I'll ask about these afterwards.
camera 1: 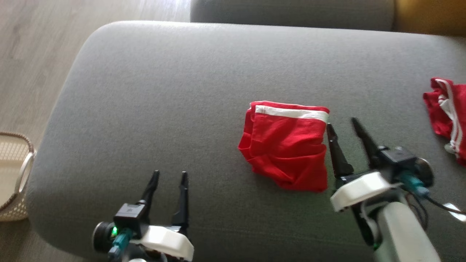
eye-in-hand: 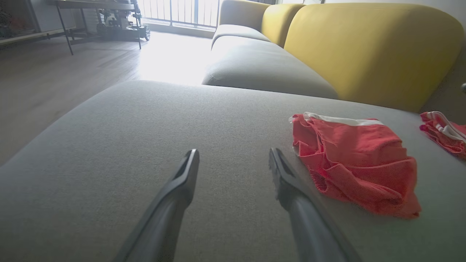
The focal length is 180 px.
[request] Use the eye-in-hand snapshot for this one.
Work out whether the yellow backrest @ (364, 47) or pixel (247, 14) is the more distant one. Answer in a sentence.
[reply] Comparing pixel (247, 14) and the yellow backrest @ (364, 47), the more distant object is pixel (247, 14).
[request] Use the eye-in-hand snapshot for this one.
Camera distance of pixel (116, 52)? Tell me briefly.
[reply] From the lens, pixel (116, 52) is about 1793 mm away.
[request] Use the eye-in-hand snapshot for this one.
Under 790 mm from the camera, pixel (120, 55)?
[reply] No.
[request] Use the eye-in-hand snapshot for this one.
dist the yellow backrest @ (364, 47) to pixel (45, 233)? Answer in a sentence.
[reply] In the real scene, the yellow backrest @ (364, 47) and pixel (45, 233) are separated by 934 mm, point to point.
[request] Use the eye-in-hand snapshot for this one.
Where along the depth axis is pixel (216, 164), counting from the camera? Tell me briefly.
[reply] The photo places pixel (216, 164) at a depth of 250 mm.
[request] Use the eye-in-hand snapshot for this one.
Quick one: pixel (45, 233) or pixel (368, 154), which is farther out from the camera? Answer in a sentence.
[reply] Of the two, pixel (368, 154) and pixel (45, 233), the farther is pixel (368, 154).
